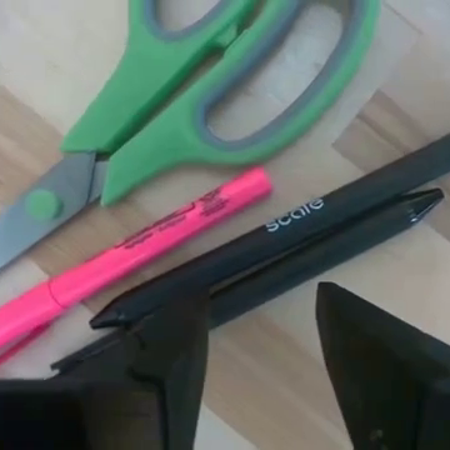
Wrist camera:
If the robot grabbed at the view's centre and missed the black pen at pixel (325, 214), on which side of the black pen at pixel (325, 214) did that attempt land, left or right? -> left
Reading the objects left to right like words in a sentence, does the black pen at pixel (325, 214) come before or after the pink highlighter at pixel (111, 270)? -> after
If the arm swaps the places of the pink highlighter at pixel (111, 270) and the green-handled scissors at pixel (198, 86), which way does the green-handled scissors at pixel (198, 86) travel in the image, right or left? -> left
